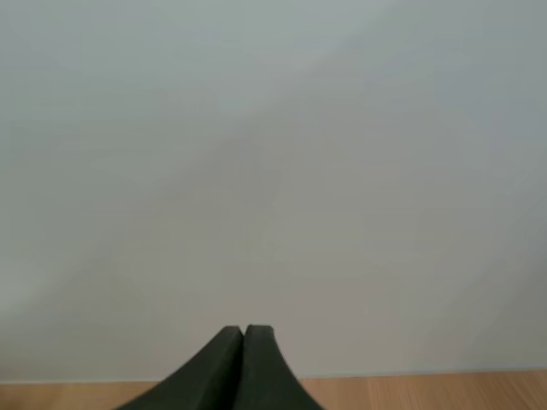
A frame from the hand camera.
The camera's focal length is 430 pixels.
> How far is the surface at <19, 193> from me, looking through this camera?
approx. 0.391 m
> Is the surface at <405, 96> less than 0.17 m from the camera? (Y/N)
N
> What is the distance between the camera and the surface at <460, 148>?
approx. 0.368 m
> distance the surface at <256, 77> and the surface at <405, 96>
approx. 0.121 m
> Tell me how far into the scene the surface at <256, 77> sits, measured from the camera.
approx. 0.344 m
